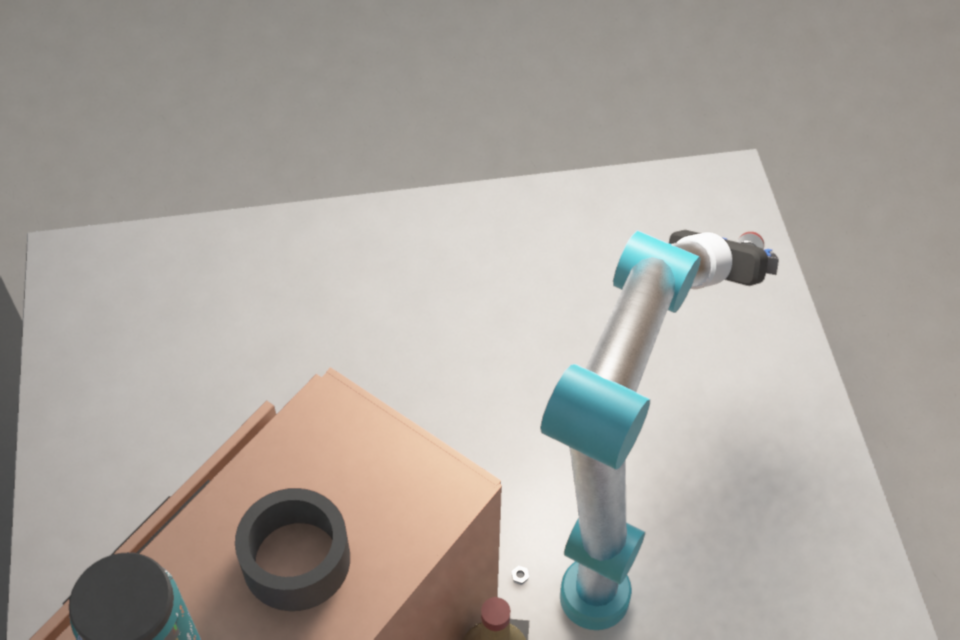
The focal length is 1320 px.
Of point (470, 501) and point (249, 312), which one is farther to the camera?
point (249, 312)

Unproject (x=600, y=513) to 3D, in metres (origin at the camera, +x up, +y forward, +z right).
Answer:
(-0.195, 1.335, 0.122)

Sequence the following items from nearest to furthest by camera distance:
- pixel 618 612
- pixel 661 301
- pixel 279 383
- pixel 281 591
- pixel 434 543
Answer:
pixel 281 591 → pixel 434 543 → pixel 661 301 → pixel 618 612 → pixel 279 383

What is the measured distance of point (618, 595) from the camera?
1.637 metres

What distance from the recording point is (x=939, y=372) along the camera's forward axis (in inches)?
114.93

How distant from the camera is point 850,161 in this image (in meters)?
3.277

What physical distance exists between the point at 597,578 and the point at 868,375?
5.052ft

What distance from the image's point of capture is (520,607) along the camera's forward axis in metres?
1.665

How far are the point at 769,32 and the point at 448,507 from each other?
2.598 meters

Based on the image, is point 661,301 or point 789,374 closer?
point 661,301

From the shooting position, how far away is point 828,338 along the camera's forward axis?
9.746 ft

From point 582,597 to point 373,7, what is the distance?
2.335 metres

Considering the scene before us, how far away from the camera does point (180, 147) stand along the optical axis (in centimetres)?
329.5

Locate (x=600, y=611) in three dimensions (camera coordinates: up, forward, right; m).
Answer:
(-0.358, 1.625, 0.148)

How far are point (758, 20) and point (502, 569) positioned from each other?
7.558 ft

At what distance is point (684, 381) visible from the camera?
186.0 centimetres

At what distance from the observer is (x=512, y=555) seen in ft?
5.596

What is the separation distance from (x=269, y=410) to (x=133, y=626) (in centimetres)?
48.5

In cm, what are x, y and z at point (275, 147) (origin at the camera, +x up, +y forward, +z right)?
(43.0, 329.6, -51.0)

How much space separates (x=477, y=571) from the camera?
1.363 m

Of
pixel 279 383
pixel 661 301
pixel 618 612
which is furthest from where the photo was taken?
pixel 279 383

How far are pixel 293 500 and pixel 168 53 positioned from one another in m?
2.520

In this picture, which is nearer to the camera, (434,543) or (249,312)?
(434,543)
